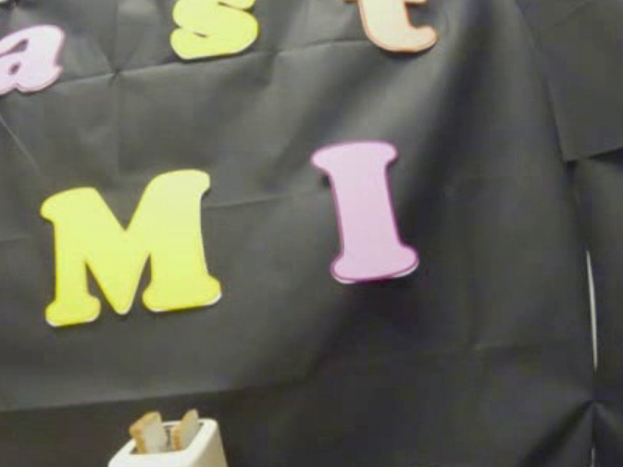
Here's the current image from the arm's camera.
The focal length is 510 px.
Query: From the viewpoint of this shot, is pixel (178, 246) under 640 mm away? Answer yes or no.
Result: no
Query: What is the distance between the camera and pixel (530, 274) in mm? Leave out the unit.
Result: 948
Query: How far from pixel (371, 151) is pixel (530, 274) in mm? Leave out the unit.
Result: 421
Query: Depth estimate for pixel (371, 151), please. Report lengths in mm. Leave out the unit.
Result: 993
Query: In this picture, how far from the camera is pixel (383, 217) in mm? Leave out the unit.
Result: 965
Query: Given 600 mm, is pixel (189, 148) nearer the camera than that? Answer yes or no.
Result: no
Query: Please report the distance between the lens and pixel (535, 377). Report lengths in mm. Leave out the unit.
Result: 912
Query: Give me the range from the camera to pixel (75, 238). Report lengths in mm. Leave out the unit.
Result: 922
